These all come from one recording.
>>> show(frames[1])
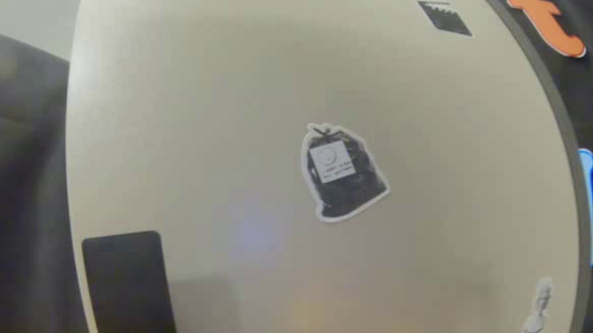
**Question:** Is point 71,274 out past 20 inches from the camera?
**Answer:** yes

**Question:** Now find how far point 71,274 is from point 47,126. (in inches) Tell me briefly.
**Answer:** Point 47,126 and point 71,274 are 19.8 inches apart.

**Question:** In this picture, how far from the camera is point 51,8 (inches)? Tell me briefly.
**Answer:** The distance from the camera to point 51,8 is 32.1 inches.

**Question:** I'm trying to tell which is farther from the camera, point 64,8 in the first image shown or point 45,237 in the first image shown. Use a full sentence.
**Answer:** Between point 64,8 in the first image shown and point 45,237 in the first image shown, the object deeper in the scene is point 64,8 in the first image shown.

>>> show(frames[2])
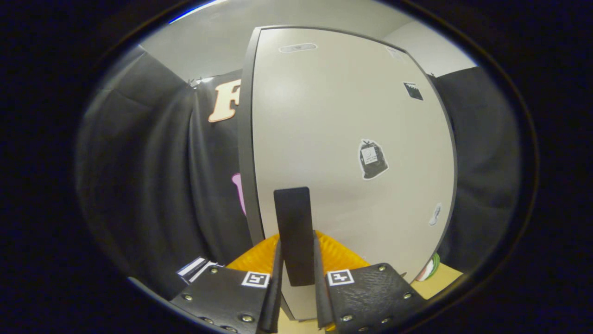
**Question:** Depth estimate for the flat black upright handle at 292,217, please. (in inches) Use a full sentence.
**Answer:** In camera coordinates, the flat black upright handle at 292,217 has a depth of 4.9 inches.

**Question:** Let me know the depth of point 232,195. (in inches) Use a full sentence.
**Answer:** The estimated depth of point 232,195 from the camera is 27.6 inches.

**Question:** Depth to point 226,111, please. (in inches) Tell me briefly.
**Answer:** The z-distance from the camera to point 226,111 is 28.0 inches.

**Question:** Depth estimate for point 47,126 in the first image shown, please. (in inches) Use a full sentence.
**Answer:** From the look of it, point 47,126 in the first image shown is 29.8 inches from the camera.

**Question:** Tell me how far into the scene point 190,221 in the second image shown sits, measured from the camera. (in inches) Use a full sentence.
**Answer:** Point 190,221 in the second image shown has a depth from the camera of 25.3 inches.

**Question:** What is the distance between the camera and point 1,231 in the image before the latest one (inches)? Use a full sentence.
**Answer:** Relative to the camera, point 1,231 in the image before the latest one sits at a depth of 20.3 inches.

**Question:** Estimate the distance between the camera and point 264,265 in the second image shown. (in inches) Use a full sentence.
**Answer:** Measured from the camera, point 264,265 in the second image shown is 3.4 inches away.

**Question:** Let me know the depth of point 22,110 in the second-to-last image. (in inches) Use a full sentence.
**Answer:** Point 22,110 in the second-to-last image appears at a camera distance of 25.9 inches.

